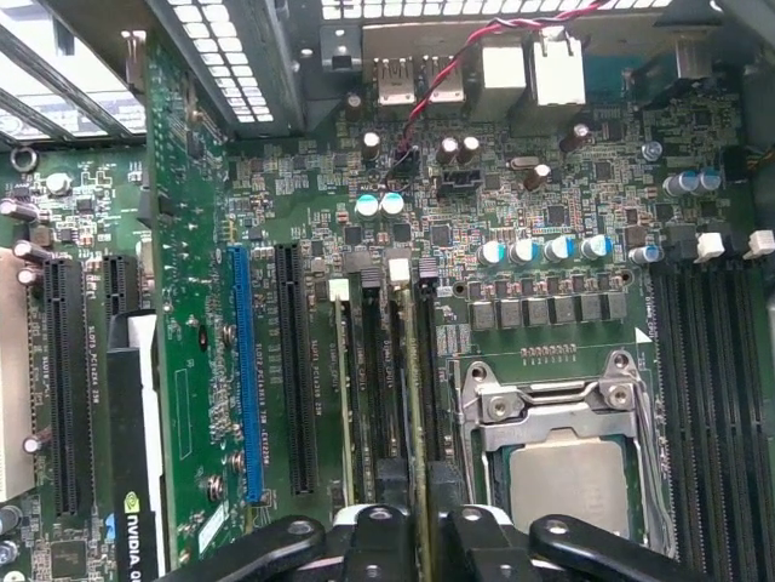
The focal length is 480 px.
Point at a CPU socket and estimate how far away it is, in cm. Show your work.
Location: (562, 461)
Edges: (463, 466), (656, 451)
Apparent size = √((656 − 463)² + (466 − 451)²) = 194 px
Actual size ≈ 7.5 cm
Distance = focal length × actual size / apparent size = 480 × 7.5 / 194 = 18.6 cm
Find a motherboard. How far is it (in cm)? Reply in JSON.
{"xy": [509, 206], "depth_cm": 18.6}
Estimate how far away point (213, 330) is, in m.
0.142
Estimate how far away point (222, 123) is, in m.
0.161
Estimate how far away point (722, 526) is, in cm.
18.3
